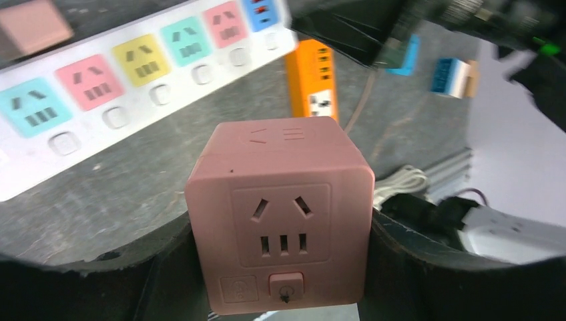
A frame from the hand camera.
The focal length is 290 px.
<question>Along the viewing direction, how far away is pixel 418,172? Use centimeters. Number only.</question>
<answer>56.0</answer>
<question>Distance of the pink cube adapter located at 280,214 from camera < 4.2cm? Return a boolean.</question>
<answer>False</answer>
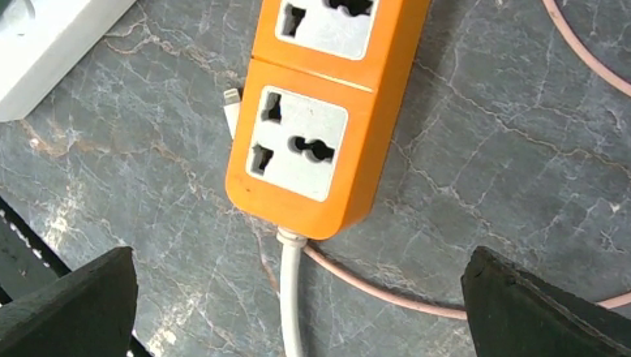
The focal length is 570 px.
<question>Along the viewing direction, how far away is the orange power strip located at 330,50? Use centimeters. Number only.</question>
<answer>18.7</answer>
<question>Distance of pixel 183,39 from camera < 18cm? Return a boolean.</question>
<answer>False</answer>
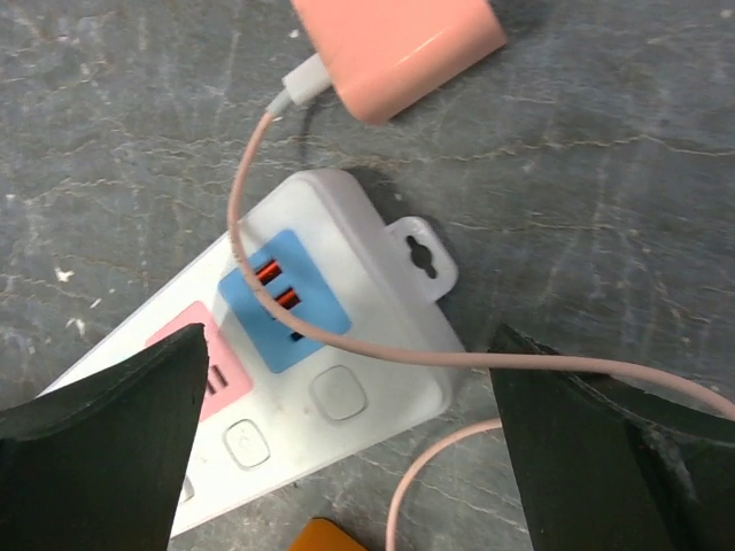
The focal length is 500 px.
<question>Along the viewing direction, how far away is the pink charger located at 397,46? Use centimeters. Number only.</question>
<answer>12.2</answer>
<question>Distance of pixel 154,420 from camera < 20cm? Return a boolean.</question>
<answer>True</answer>
